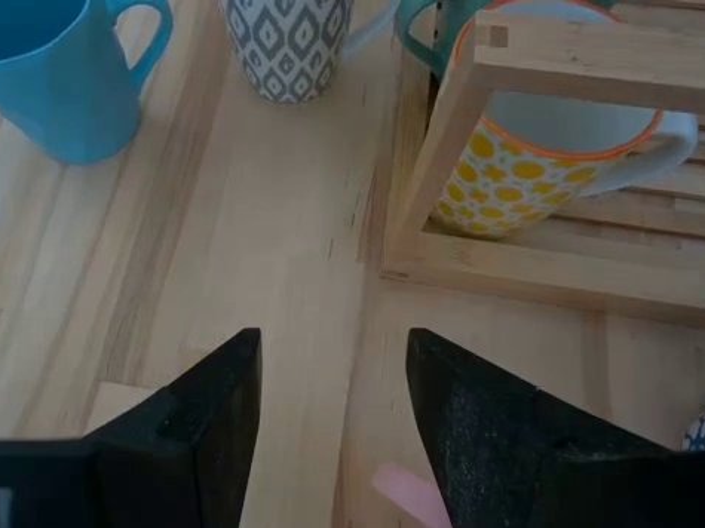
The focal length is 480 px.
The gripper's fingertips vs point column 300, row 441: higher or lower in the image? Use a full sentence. In the image, the gripper's fingertips appear higher than point column 300, row 441.
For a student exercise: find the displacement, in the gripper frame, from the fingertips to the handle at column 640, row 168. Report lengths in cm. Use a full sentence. Using the gripper's own axes, the move from the fingertips to the handle at column 640, row 168 is 14.7 cm right, 2.5 cm up and 12.7 cm forward.
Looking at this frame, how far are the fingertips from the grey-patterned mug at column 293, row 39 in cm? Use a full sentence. The distance separating the grey-patterned mug at column 293, row 39 from the fingertips is 22.3 cm.
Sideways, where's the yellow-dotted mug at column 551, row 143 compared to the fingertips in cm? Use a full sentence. To be in line with the yellow-dotted mug at column 551, row 143, the fingertips should slide 9.3 cm right.
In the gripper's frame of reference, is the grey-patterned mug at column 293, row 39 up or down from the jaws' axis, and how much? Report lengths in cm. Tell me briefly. The gripper should go 8.7 cm up.
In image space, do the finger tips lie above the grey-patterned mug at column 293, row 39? No.
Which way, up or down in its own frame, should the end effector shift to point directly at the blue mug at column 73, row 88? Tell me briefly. Move the gripper up.
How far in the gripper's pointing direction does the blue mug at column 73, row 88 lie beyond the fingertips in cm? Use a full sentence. Measured along the approach axis, the fingertips are short of the blue mug at column 73, row 88 by 17.4 cm.
